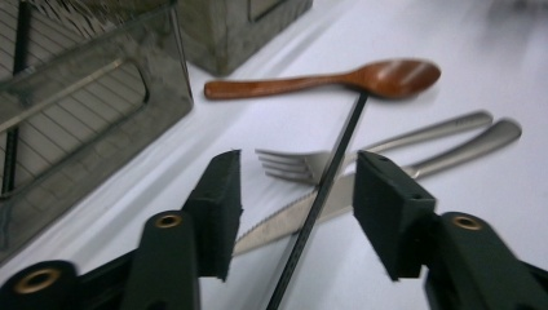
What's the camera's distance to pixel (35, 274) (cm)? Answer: 5.4cm
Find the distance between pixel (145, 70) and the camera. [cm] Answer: 15.0cm
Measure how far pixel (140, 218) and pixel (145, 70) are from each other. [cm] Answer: 8.2cm
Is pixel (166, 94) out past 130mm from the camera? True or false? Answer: true
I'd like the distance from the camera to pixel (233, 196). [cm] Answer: 8.8cm
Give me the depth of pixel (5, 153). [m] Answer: 0.173m
